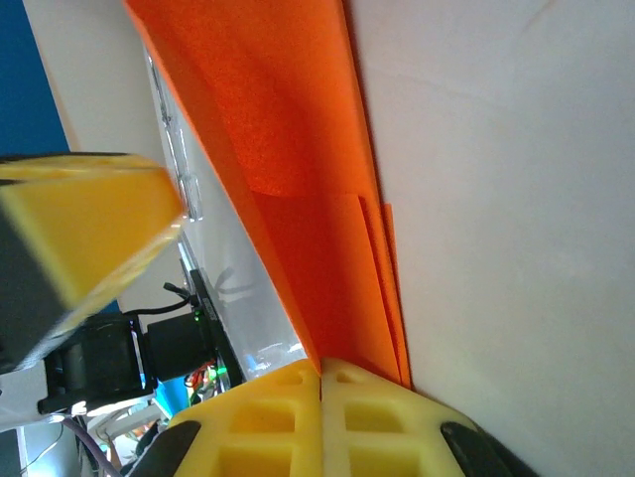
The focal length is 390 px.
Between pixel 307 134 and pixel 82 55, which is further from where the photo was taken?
pixel 82 55

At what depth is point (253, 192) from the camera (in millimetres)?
87

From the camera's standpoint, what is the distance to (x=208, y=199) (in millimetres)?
273

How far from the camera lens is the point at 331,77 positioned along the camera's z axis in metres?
0.070

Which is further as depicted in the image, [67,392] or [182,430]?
[67,392]

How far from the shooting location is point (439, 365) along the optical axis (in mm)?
69

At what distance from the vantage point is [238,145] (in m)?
0.084

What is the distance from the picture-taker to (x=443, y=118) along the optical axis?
2.17 inches

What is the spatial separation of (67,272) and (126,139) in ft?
1.800

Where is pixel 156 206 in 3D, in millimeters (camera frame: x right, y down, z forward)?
(-45, -9, 110)

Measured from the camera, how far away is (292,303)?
8.5 centimetres

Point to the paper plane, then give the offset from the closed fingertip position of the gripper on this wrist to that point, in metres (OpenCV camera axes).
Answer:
(299, 199), offset (-0.005, -0.042, -0.010)

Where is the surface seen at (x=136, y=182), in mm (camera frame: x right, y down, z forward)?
(-49, -15, 106)

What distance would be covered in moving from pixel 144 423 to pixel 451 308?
4.669 ft

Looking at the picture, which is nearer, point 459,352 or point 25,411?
point 459,352

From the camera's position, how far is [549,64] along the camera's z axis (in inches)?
1.57

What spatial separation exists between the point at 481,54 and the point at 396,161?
0.89 inches
